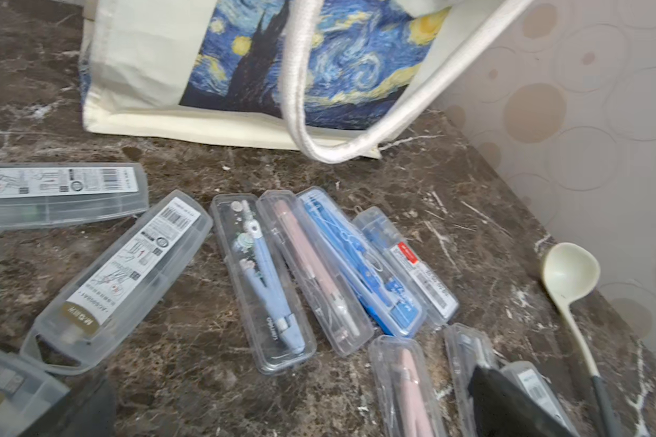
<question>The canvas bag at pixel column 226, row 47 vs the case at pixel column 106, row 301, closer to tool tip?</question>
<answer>case</answer>
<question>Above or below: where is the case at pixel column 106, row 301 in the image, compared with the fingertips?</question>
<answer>above</answer>
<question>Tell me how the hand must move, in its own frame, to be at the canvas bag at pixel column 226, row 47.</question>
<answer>4.7 cm to the left, then 5.7 cm up, then 21.1 cm forward</answer>
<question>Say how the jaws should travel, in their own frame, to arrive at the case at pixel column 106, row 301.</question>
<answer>10.9 cm to the left, then 6.2 cm down, then 9.7 cm forward</answer>
